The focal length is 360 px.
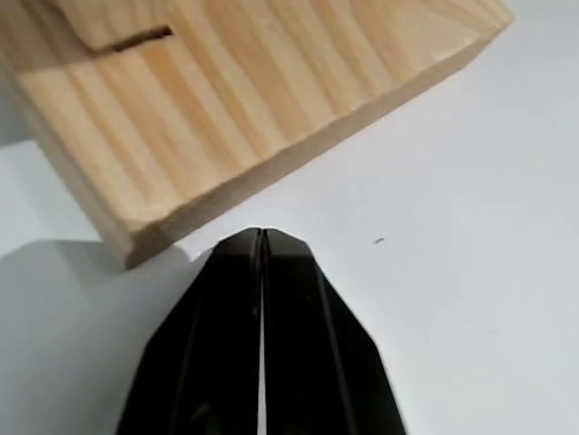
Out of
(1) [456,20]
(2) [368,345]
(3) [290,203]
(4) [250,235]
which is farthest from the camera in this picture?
(1) [456,20]

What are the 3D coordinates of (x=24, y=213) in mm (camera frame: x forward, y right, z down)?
(89, -69, -1)

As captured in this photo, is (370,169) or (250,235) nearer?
(250,235)

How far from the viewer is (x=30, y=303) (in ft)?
0.274

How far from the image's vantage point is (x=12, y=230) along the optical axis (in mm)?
87

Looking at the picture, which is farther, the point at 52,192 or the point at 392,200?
the point at 392,200

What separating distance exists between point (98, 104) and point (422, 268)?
0.353 ft

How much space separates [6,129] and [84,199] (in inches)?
1.31

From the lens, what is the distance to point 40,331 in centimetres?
8.2

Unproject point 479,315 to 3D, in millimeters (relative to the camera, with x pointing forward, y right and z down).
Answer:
(126, 63, 33)

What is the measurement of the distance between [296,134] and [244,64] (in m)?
0.026

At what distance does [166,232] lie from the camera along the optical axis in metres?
0.087

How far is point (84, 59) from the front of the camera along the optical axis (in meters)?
0.080

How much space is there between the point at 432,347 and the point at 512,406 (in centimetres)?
3.2

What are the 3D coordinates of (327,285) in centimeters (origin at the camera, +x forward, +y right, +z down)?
(7.4, 0.8, 1.4)

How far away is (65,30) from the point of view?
0.273 feet

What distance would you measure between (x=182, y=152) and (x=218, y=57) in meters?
0.039

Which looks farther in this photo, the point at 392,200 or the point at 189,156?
the point at 392,200

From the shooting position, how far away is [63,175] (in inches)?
3.49

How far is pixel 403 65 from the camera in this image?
0.132m

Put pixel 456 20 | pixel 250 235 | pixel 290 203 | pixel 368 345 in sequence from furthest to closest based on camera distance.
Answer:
1. pixel 456 20
2. pixel 290 203
3. pixel 250 235
4. pixel 368 345

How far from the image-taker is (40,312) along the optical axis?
8.4 centimetres
